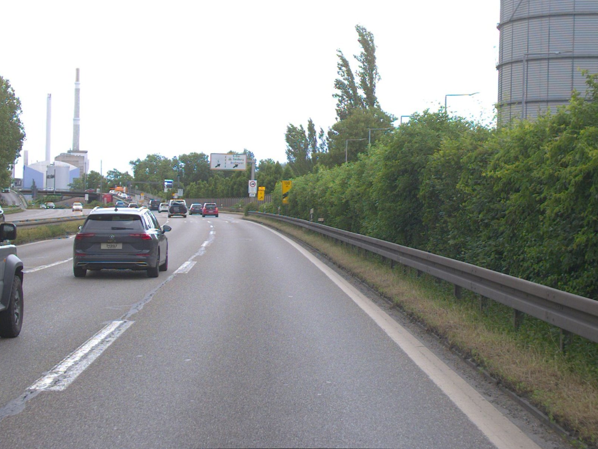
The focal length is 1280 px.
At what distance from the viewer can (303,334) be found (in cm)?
1523

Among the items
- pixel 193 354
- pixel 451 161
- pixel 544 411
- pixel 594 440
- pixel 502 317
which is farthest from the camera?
pixel 451 161

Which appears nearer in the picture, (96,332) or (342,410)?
(342,410)

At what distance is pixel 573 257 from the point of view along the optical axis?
42.2 ft

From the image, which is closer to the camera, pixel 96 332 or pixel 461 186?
pixel 96 332

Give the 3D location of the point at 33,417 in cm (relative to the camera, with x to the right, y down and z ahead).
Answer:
(-191, 138, 919)

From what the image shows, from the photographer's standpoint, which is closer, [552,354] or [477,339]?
[552,354]

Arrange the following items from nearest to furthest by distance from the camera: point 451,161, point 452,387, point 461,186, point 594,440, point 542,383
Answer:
point 594,440 → point 542,383 → point 452,387 → point 461,186 → point 451,161

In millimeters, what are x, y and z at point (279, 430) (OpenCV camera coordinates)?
(-133, 1402, 8786)

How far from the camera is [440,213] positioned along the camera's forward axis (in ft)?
79.0

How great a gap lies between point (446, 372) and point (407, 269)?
1135 cm

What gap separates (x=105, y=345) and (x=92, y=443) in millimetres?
5533

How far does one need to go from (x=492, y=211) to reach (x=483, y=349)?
6.39 meters

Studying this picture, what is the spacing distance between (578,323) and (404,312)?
802 centimetres

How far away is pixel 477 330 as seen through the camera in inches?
555

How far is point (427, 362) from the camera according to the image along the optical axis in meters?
12.7

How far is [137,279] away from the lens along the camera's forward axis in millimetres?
26160

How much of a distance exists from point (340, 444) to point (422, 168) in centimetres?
1809

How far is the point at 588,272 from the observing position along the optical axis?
1318 cm

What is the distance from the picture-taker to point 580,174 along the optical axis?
12.4 meters

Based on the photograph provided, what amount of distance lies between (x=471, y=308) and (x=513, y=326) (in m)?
2.25

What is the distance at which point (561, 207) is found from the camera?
43.1ft

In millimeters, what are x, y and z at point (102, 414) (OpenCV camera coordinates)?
(-1445, 1386, 9416)
